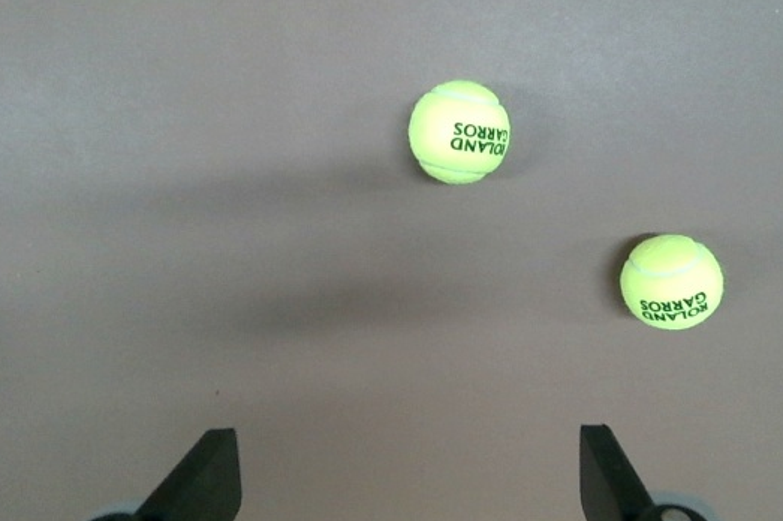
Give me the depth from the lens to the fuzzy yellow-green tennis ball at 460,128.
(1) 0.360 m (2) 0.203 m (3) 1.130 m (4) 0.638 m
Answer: 1
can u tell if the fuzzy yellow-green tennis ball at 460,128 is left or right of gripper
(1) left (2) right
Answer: 2
